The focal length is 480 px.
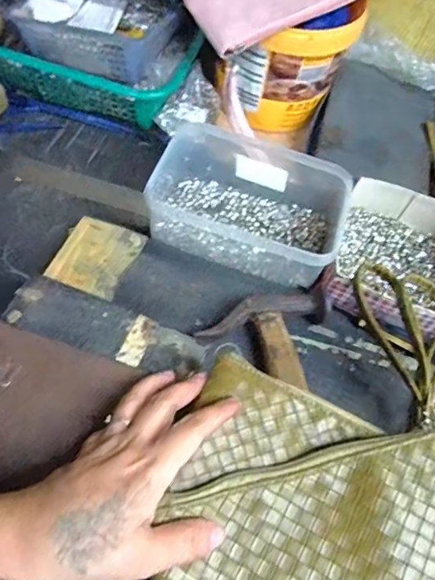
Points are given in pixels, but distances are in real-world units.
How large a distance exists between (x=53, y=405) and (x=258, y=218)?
0.995ft

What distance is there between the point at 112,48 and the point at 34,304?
0.30 metres

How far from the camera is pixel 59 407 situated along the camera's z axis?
0.35m

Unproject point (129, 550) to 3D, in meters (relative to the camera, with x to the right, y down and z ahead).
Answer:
(-0.045, 0.133, 0.251)

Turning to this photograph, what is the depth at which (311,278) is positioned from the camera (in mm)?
493

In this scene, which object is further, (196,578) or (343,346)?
(343,346)

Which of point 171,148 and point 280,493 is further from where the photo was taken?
point 171,148

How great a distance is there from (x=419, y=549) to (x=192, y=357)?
0.660ft

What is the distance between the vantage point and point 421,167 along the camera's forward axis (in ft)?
1.92

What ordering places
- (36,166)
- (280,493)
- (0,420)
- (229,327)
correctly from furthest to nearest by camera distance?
(36,166) → (229,327) → (0,420) → (280,493)

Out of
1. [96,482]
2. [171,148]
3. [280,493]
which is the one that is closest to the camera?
[96,482]

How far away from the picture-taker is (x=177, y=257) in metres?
0.49

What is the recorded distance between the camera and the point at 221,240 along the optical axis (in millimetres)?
515

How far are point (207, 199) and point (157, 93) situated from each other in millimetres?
144

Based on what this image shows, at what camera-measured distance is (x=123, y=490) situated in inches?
10.37

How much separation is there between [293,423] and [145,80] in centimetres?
44.0

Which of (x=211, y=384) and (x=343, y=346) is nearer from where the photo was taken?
(x=211, y=384)

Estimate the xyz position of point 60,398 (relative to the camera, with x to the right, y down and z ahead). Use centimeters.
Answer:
(-11.4, 7.8, 35.0)

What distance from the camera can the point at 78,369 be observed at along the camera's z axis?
36.4 cm

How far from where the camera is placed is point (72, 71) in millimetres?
562

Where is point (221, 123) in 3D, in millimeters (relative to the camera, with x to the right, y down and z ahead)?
(5, -217, 613)

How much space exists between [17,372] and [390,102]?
586 millimetres

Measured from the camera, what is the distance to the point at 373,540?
0.29 meters
